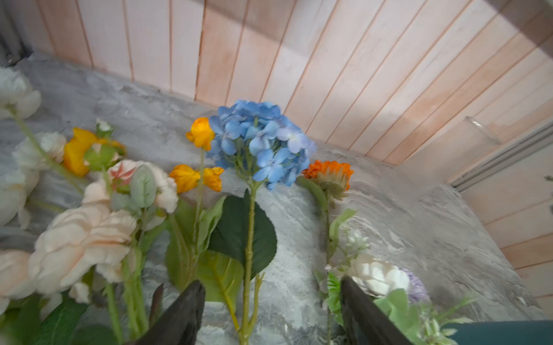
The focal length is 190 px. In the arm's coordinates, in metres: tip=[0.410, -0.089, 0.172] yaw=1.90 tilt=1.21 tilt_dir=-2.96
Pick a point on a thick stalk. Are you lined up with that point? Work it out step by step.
Thick stalk: at (45, 156)
Spot straight below the gripper: (215, 327)
Error right in the picture ≈ -0.198 m
Error up in the picture ≈ 0.120 m
Picture right, in the arm's axes = (cos(yaw), sin(yaw)) = (cos(1.90), sin(1.90)) = (-0.323, 0.946)
Picture up, in the arm's axes = (-sin(yaw), cos(yaw)) = (-0.946, -0.323)
Move = error right × picture right + error up × picture up = -0.198 × (-0.323, 0.946) + 0.120 × (-0.946, -0.323) = (-0.050, -0.226) m
Target = tip + move = (0.410, -0.089) + (-0.050, -0.226) = (0.360, -0.315) m
Distance to move = √((-0.050)² + (-0.226)²) = 0.231 m
Lined up (within 0.02 m)? 0.231 ≥ 0.02, so no
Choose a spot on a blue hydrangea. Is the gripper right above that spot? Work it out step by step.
Blue hydrangea: at (260, 144)
Spot straight below the gripper: (215, 327)
Error right in the picture ≈ 0.005 m
Error up in the picture ≈ 0.151 m
Picture right, in the arm's axes = (cos(yaw), sin(yaw)) = (cos(1.90), sin(1.90)) = (-0.323, 0.946)
Picture up, in the arm's axes = (-sin(yaw), cos(yaw)) = (-0.946, -0.323)
Move = error right × picture right + error up × picture up = 0.005 × (-0.323, 0.946) + 0.151 × (-0.946, -0.323) = (-0.144, -0.044) m
Target = tip + move = (0.410, -0.089) + (-0.144, -0.044) = (0.266, -0.133) m
Distance to move = √((-0.144)² + (-0.044)²) = 0.151 m
Lined up (within 0.02 m)? 0.151 ≥ 0.02, so no
